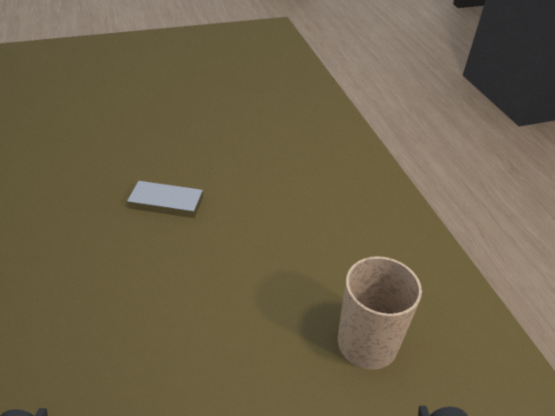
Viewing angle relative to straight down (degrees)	47
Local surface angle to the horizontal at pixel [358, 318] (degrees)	88
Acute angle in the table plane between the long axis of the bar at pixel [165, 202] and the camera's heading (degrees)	82
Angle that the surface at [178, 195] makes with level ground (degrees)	0
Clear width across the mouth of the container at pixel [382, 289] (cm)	5.0
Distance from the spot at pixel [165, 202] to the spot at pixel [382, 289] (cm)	23.2
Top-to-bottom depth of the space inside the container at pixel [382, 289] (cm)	6.7
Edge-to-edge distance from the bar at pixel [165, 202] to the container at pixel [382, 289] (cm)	18.2
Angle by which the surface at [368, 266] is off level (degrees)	89
